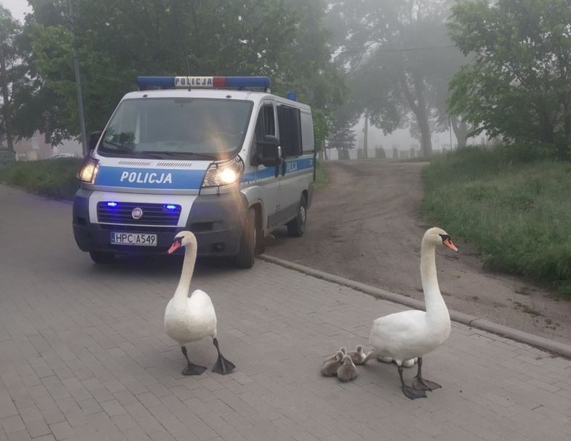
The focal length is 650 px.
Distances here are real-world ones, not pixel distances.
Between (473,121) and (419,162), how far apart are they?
12.3 metres

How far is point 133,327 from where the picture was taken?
6.17 meters

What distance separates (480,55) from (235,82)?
12359 millimetres

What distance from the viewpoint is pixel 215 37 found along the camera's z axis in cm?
1681

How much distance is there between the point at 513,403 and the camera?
175 inches

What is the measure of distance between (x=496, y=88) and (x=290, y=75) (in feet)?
19.6

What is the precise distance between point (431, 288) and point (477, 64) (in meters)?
16.3

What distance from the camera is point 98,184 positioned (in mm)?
7945

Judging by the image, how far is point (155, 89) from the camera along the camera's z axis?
32.2 ft

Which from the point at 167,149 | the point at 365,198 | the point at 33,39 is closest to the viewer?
the point at 167,149

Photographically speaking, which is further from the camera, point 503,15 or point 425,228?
point 503,15

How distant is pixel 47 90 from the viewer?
114 ft

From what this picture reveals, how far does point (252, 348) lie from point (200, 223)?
2.55m

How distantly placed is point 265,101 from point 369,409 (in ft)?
19.0

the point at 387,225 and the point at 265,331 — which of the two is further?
the point at 387,225

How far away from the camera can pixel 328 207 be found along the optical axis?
16062mm

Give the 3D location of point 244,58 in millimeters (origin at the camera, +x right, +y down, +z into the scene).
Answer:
(-1098, -4305, 17203)

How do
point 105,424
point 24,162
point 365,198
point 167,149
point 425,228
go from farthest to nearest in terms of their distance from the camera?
point 24,162, point 365,198, point 425,228, point 167,149, point 105,424

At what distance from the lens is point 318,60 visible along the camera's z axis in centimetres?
3297

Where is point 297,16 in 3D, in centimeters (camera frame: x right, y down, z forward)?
(35, -567, 1797)

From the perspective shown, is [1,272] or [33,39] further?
[33,39]

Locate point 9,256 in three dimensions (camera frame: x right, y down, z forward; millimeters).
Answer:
(-4283, 562, 10023)

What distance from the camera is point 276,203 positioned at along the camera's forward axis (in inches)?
381
